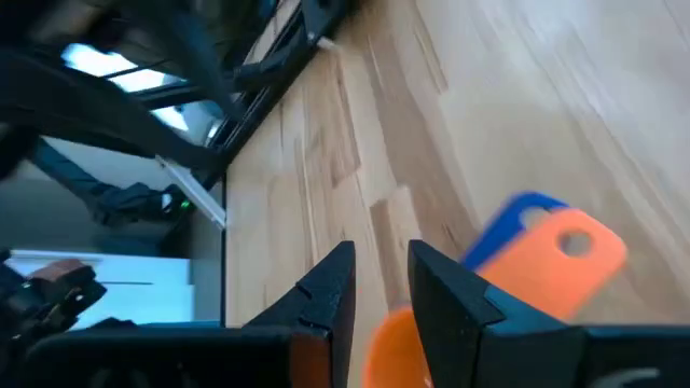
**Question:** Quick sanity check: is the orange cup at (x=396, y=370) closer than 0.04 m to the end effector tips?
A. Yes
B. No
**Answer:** B

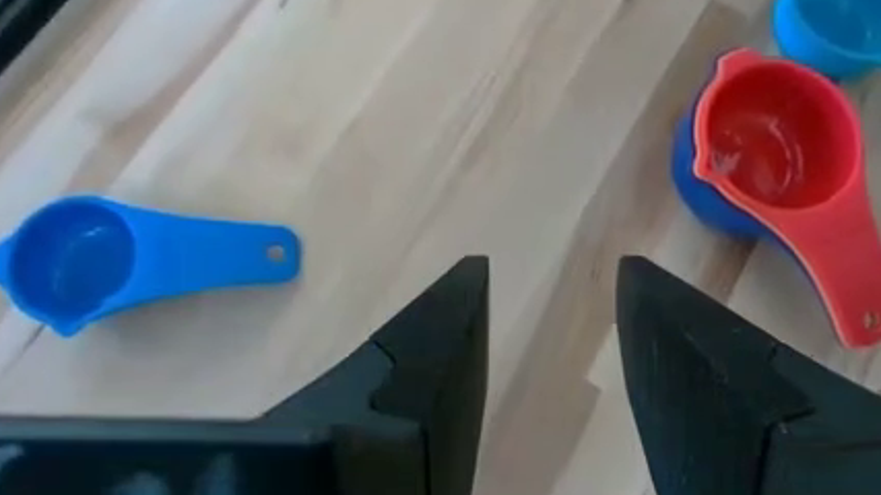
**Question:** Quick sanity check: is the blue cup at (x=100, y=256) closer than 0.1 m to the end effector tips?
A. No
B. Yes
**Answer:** A

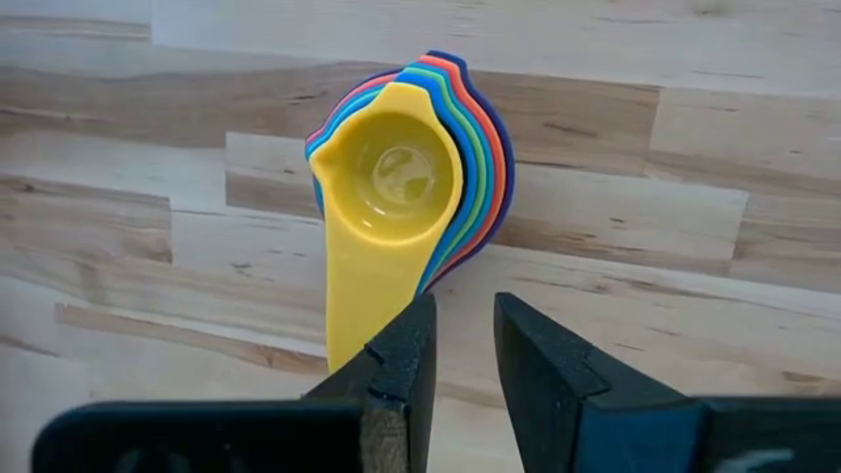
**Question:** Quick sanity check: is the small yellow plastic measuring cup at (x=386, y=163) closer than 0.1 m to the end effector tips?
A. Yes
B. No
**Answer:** A

